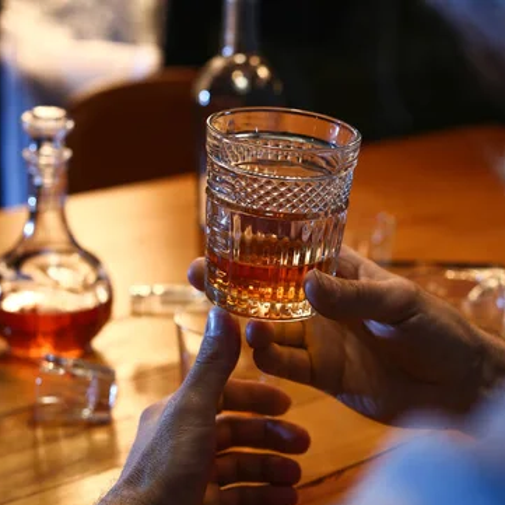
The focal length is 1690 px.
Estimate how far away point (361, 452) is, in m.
1.458
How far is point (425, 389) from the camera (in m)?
1.460
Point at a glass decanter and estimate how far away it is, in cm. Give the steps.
Location: (46, 260)
Edges: (46, 107), (49, 353)
Span in pixels = √((49 - 46)² + (353 - 107)²) = 246 px
Actual span ≈ 23.0 cm
Depth = focal length × actual span / span in pixels = 1690 × 23.0 / 246 = 158.0 cm
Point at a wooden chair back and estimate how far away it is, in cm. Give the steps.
Location: (133, 132)
Edges: (69, 169), (190, 98)
Span in pixels = √((190 - 69)² + (169 - 98)²) = 140 px
Actual span ≈ 19.2 cm
Depth = focal length × actual span / span in pixels = 1690 × 19.2 / 140 = 231.8 cm
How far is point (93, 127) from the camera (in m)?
2.223
